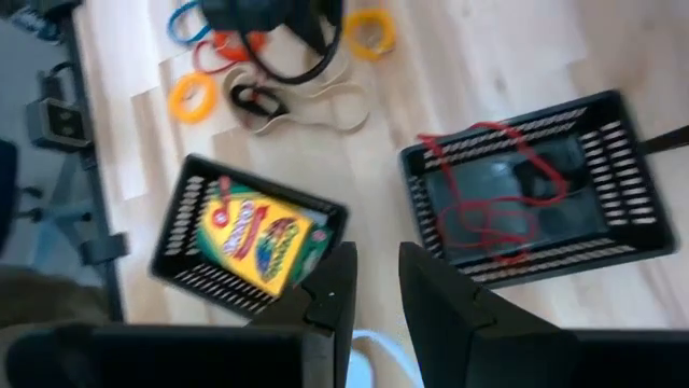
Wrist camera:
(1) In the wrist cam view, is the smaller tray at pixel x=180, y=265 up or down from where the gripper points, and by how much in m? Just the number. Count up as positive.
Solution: -0.116
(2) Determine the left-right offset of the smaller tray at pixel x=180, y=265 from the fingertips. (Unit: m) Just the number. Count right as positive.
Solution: -0.162
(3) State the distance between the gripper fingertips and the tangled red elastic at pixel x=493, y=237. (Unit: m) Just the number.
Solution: 0.214
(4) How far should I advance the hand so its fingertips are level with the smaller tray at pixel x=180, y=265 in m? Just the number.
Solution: 0.180
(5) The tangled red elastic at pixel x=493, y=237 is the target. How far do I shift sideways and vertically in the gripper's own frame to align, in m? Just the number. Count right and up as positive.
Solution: (0.113, -0.079)
